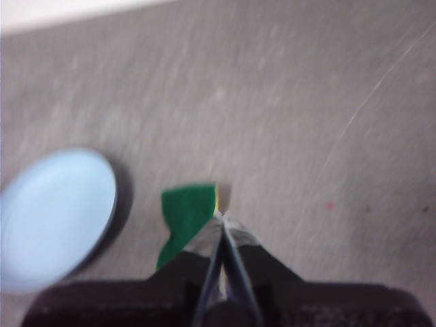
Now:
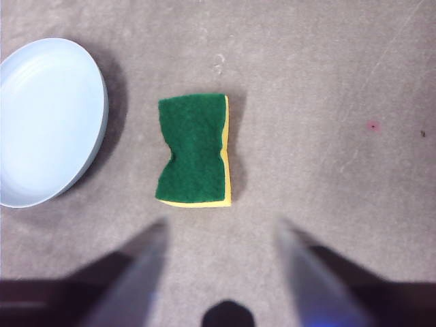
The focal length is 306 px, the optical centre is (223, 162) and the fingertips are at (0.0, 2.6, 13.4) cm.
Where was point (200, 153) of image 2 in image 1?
[195, 230]
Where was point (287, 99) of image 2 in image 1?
[263, 189]
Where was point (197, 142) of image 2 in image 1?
[192, 223]
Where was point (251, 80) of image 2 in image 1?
[234, 177]
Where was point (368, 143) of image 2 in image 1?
[328, 219]
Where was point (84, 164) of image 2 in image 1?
[90, 249]
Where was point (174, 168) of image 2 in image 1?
[172, 244]
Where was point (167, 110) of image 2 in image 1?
[168, 201]
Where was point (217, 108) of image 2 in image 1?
[209, 196]
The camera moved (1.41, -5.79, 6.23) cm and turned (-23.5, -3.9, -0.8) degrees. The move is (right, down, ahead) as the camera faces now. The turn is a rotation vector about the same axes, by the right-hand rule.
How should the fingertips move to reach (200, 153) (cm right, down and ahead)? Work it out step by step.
Same point in image 1: (195, 230)
Lens distortion: small
Without the rotation = (195, 230) rotated by (23.5, 3.9, 0.8) degrees = (216, 102)
Parallax in y = 102 − 153 = -51 px
Pixels from centre = 102 − 162 = -60 px
Depth = (focal length × move down − pixels from centre × move ahead) ÷ parallax = (306 × (-5.79) − (-60) × 6.23) ÷ (-51) = (-1771.74 − (-373.8)) ÷ (-51) = -1397.94 ÷ (-51) = 27.4 cm
Right of the camera = (x − centre x) × depth ÷ focal length = (200 − 223) × 27.4 ÷ 306 = -2.1 cm
Down from the camera = (y − centre y) × depth ÷ focal length = (153 − 162) × 27.4 ÷ 306 = -0.8 cm
From the fingertips = (right, down, depth) − fingertips = (-2.1, -0.8, 27.4) − (0.0, 2.6, 13.4) = (-2.1, -3.4, 14.0) cm
Between the fingers? no
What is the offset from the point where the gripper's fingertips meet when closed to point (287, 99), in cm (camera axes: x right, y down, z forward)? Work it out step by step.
Same point in image 1: (263, 189)
Lens distortion: small
Without the rotation = (263, 189) rotated by (23.5, 3.9, 0.8) degrees = (288, 60)
Parallax in y = 60 − 99 = -39 px
Pixels from centre = 60 − 162 = -102 px
Depth = (focal length × move down − pixels from centre × move ahead) ÷ parallax = (306 × (-5.79) − (-102) × 6.23) ÷ (-39) = (-1771.74 − (-635.46)) ÷ (-39) = -1136.28 ÷ (-39) = 29.1 cm
Right of the camera = (x − centre x) × depth ÷ focal length = (287 − 223) × 29.1 ÷ 306 = 6.1 cm
Down from the camera = (y − centre y) × depth ÷ focal length = (99 − 162) × 29.1 ÷ 306 = -6.0 cm
From the fingertips = (right, down, depth) − fingertips = (6.1, -6.0, 29.1) − (0.0, 2.6, 13.4) = (6.1, -8.6, 15.7) cm
Between the fingers? no
